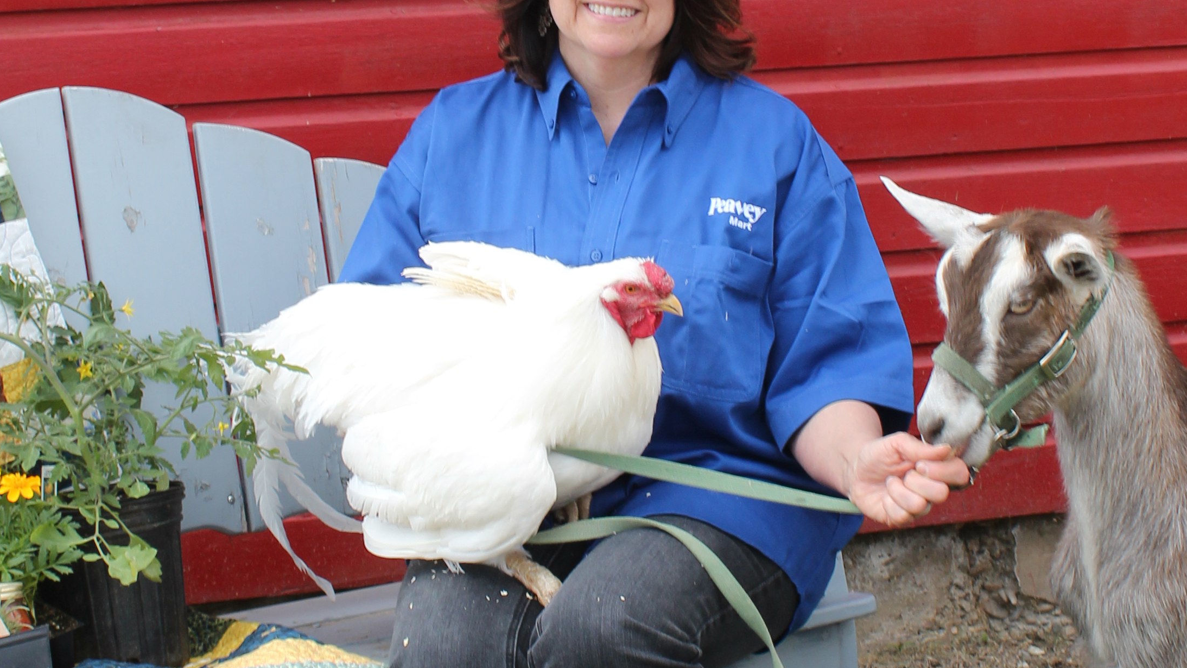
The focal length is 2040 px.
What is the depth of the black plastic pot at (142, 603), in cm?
292.0
